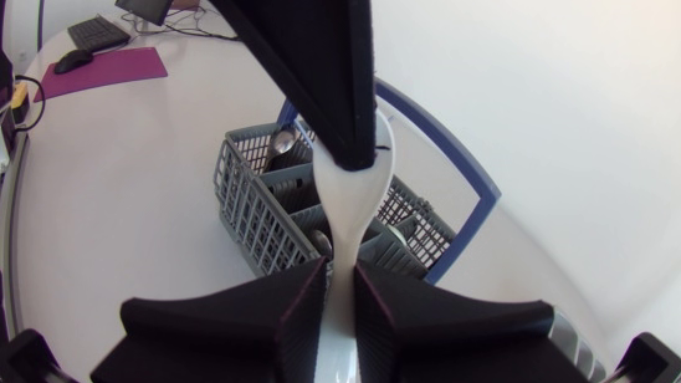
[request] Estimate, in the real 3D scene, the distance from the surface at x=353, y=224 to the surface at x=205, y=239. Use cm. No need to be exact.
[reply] around 26 cm
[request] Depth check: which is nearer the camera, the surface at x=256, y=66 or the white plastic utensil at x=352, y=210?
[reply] the white plastic utensil at x=352, y=210
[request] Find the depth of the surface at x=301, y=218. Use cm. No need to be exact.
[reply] around 23 cm
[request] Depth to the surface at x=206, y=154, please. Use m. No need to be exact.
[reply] around 0.39 m
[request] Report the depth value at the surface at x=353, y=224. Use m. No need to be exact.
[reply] around 0.09 m
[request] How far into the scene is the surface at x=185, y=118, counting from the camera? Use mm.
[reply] around 439 mm
